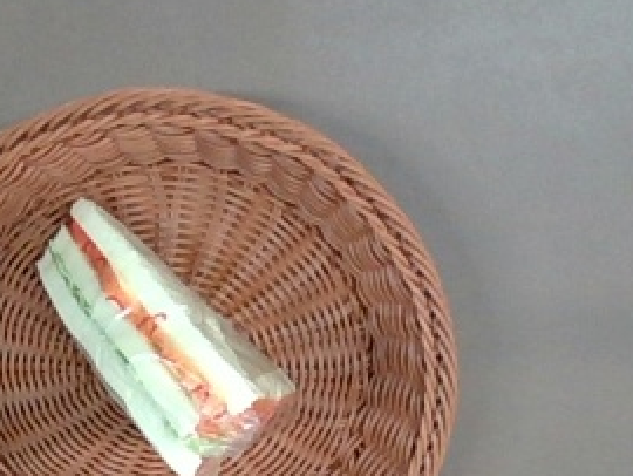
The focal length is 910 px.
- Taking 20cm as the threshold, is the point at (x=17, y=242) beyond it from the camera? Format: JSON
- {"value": true}
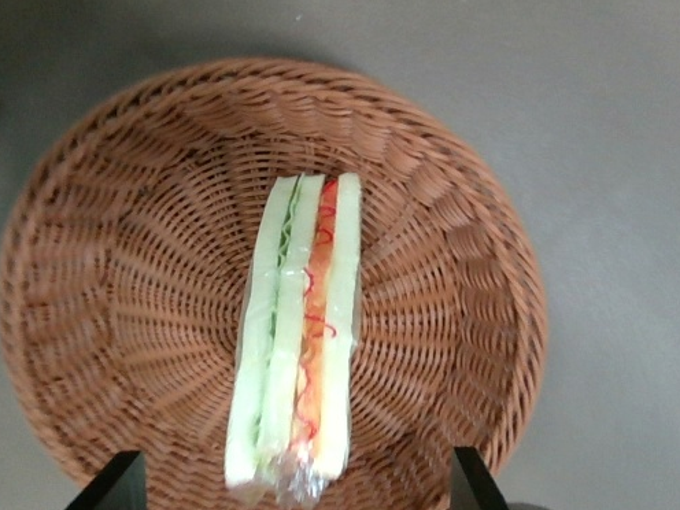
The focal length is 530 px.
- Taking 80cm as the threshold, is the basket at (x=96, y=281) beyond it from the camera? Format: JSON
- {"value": false}
